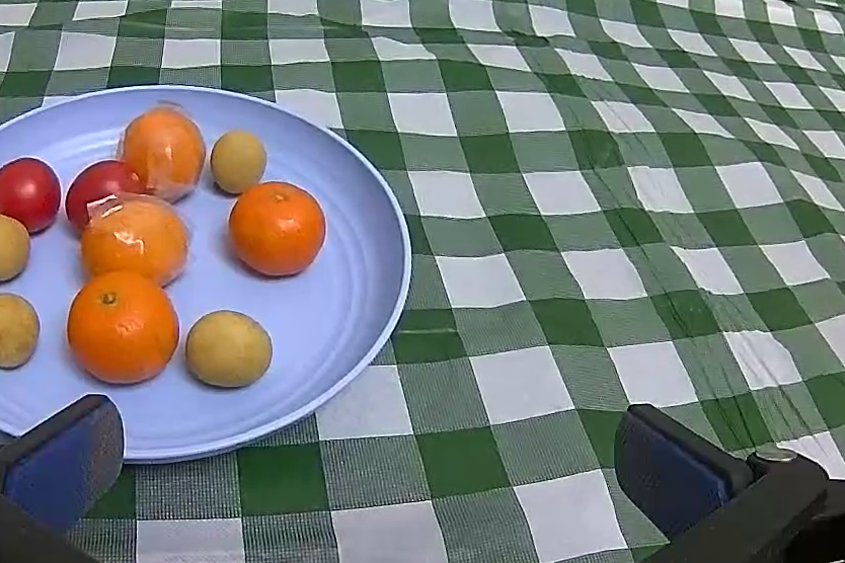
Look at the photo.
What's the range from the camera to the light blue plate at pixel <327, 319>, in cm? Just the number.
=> 28
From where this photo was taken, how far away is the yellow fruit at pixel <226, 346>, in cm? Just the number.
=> 25
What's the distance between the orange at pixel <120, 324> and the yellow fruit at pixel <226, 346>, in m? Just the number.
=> 0.04
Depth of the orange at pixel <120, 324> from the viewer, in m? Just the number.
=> 0.23
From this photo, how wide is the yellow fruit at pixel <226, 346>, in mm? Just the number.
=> 29
